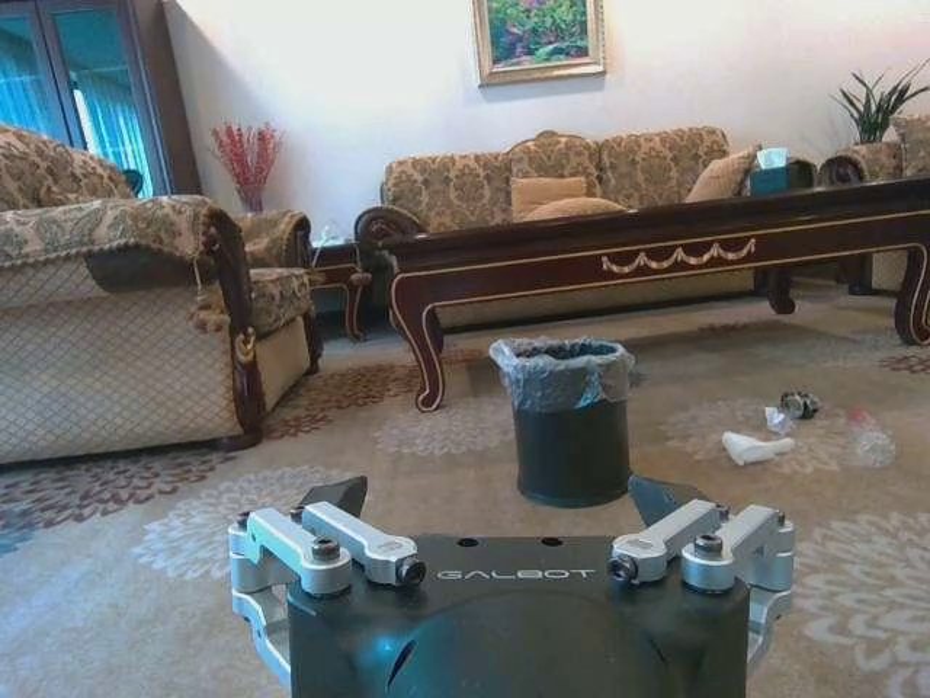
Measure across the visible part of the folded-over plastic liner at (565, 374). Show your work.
Real size ≈ 22.5 cm
Opposite edges: (502, 374), (627, 374)
Apparent size = 627 − 502 = 125 px
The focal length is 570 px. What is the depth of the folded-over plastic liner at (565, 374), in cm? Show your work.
Distance from the camera = focal length × real size ÷ apparent size = 570 × 22.5 ÷ 125 = 102.6 cm
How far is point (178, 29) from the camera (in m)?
3.389
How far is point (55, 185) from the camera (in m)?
1.769
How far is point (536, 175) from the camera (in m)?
3.376
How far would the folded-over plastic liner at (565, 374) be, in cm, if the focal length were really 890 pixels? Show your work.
Distance from the camera = focal length × real size ÷ apparent size = 890 × 22.5 ÷ 125 = 160.2 cm
